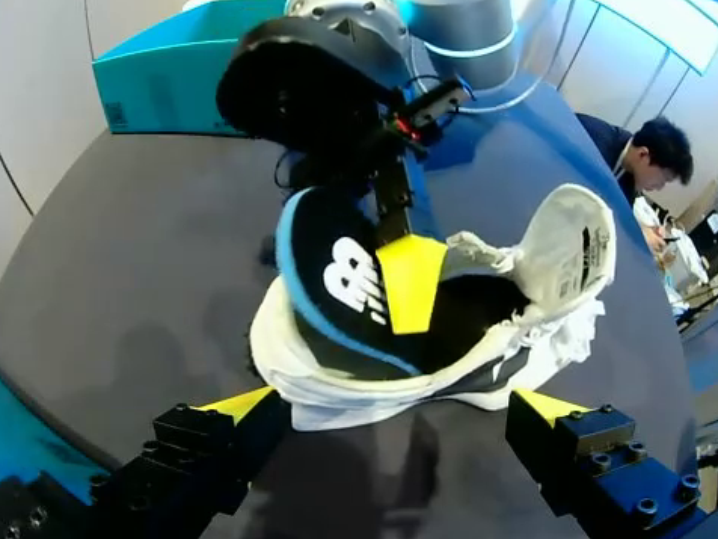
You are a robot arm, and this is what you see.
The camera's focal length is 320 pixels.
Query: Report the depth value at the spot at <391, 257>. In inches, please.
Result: Measured from the camera, the spot at <391, 257> is 5.2 in away.
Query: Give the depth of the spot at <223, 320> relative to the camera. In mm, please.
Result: Seen from the camera, the spot at <223, 320> lies at a depth of 248 mm.
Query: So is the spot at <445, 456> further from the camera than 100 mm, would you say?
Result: yes
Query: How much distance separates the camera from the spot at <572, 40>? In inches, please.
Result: The distance from the camera to the spot at <572, 40> is 49.6 in.
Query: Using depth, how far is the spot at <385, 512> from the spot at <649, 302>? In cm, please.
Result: The distance of the spot at <385, 512> from the spot at <649, 302> is about 43.5 cm.
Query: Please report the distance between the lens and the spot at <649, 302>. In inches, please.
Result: The z-distance from the camera to the spot at <649, 302> is 12.2 in.
